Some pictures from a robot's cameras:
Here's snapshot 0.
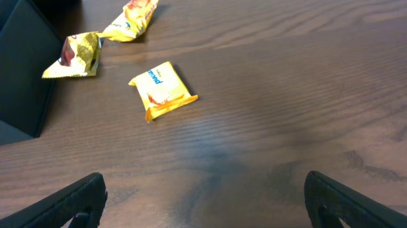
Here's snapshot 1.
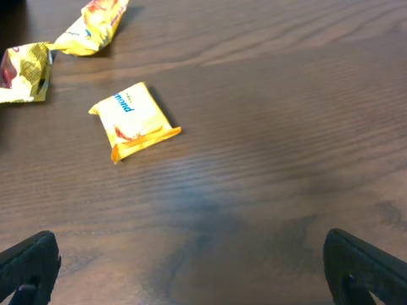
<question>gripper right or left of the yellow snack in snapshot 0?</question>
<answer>right</answer>
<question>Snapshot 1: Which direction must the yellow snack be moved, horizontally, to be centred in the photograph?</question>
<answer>right</answer>
